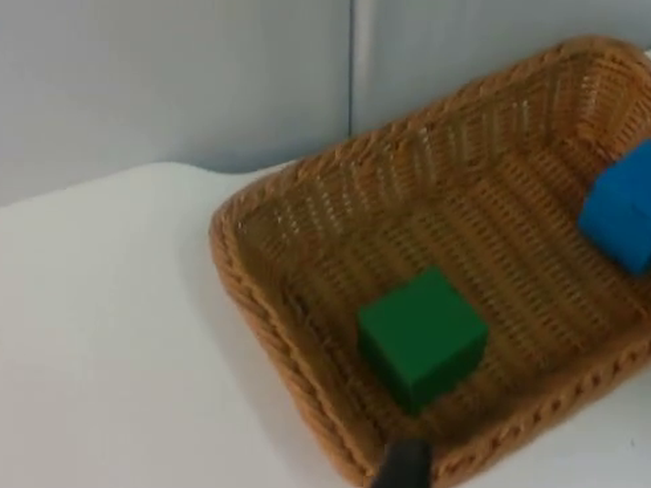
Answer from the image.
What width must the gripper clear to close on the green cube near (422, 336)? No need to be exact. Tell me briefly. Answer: The physical width of the green cube near (422, 336) comes out to 6 cm.
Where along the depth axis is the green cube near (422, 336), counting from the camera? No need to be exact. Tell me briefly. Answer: Measured from the camera, the green cube near (422, 336) is 40 cm away.
